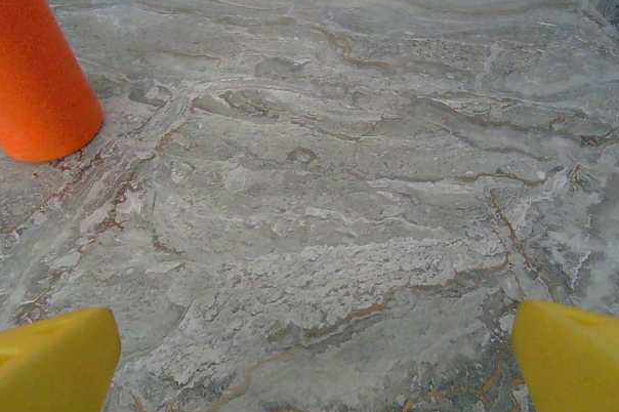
Along the approach axis only, how far from the fingertips to the orange bottle seen at x=42, y=113?
Answer: 11.2 cm
how much sideways and how much vertical for the gripper to target the orange bottle seen at x=42, y=113
Answer: 12.7 cm to the left, then 1.8 cm up
